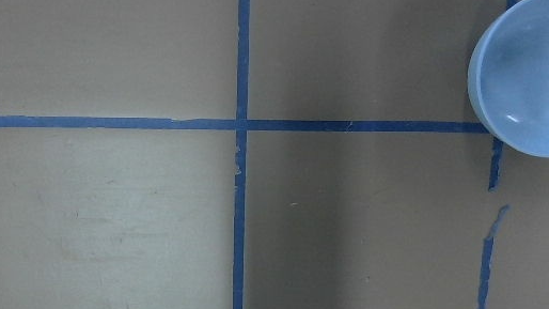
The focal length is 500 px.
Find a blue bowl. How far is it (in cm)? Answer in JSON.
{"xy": [521, 71], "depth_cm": 45.0}
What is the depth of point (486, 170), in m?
0.468
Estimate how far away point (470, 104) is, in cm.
45.7
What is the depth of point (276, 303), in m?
0.484
